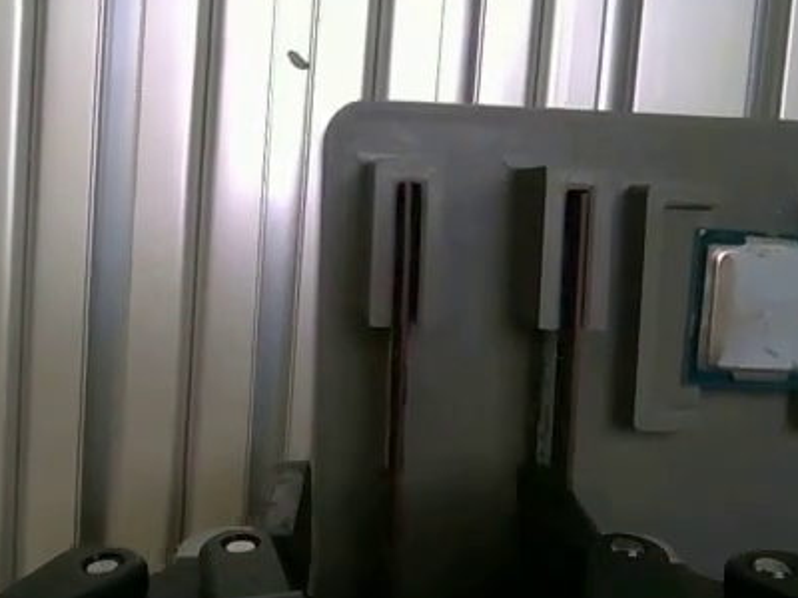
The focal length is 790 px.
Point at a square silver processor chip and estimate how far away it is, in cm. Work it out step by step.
Location: (767, 286)
Edge pixels: (761, 379), (772, 237)
Apparent size = √((772 − 761)² + (379 − 237)²) = 142 px
True size ≈ 3.3 cm
Depth = focal length × true size ÷ apparent size = 790 × 3.3 ÷ 142 = 18.4 cm
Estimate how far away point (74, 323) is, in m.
0.186
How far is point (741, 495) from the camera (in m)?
0.198
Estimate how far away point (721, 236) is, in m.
0.182
